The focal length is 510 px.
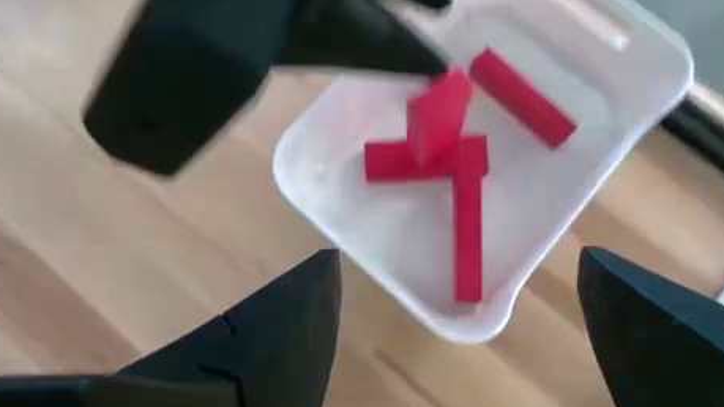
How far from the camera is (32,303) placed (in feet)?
1.089

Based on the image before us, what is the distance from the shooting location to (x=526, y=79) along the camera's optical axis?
0.331 meters

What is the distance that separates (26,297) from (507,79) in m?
0.324

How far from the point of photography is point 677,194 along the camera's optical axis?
31.6 centimetres

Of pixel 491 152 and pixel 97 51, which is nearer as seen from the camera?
pixel 491 152

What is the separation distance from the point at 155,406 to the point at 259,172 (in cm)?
29.8

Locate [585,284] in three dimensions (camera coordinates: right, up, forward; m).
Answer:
(0.045, -0.016, 0.098)

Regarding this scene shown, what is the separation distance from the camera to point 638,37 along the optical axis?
0.264m

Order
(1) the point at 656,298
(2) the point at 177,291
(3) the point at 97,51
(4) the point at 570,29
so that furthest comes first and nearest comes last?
(3) the point at 97,51, (2) the point at 177,291, (4) the point at 570,29, (1) the point at 656,298

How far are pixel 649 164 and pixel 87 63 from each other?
38.3cm

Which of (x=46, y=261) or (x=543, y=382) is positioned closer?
(x=543, y=382)

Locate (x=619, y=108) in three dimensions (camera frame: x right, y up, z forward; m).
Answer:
(0.168, 0.062, 0.316)

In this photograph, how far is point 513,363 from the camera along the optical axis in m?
0.305

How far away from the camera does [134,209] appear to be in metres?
0.339

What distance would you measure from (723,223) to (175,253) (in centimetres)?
35.0

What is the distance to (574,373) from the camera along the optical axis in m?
0.301

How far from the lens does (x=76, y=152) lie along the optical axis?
34.9 centimetres

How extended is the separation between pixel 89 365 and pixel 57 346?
0.89 inches

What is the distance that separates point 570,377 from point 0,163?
1.256 feet

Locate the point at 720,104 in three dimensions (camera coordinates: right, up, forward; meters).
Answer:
(0.242, 0.066, 0.318)

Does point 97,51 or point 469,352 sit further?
point 97,51

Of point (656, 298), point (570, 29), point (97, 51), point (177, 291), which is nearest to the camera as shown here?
point (656, 298)

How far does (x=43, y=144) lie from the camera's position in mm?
352
